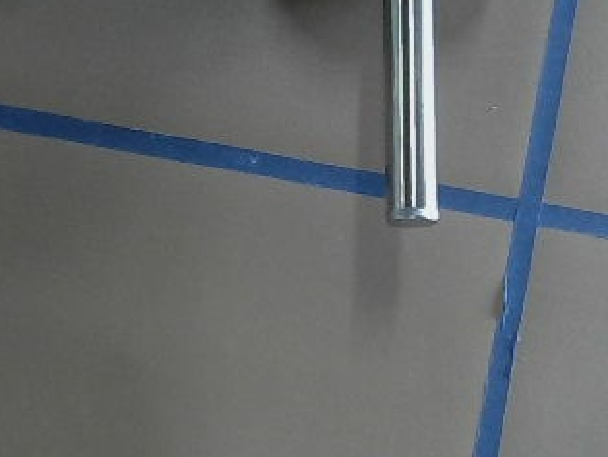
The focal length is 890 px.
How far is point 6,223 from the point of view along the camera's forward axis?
0.37 meters

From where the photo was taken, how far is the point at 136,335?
0.37 metres

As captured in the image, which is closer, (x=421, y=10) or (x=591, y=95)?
(x=421, y=10)

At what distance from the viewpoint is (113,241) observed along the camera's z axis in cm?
36.9

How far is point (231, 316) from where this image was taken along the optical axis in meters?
0.37

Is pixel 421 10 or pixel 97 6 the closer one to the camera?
pixel 421 10

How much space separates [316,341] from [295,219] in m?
0.05

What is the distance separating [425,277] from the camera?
1.227ft

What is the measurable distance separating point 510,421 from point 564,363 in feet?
0.11

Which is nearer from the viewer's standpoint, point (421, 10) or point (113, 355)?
point (421, 10)

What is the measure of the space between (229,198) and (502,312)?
4.88 inches

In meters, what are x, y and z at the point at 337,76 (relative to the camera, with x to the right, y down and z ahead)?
(0.014, -0.063, 0.377)

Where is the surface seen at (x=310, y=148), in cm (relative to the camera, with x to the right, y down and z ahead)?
(0.3, -3.3, 37.5)

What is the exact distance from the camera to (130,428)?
36.5 cm

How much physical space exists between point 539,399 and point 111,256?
0.19 meters

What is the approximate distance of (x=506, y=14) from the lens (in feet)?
1.25

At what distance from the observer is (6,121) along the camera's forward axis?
36.9cm

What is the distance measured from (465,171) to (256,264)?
0.10 meters

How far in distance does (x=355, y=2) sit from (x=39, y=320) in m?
0.18

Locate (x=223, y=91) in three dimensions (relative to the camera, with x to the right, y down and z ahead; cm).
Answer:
(-3.3, -5.7, 37.4)

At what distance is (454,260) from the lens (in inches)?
14.76
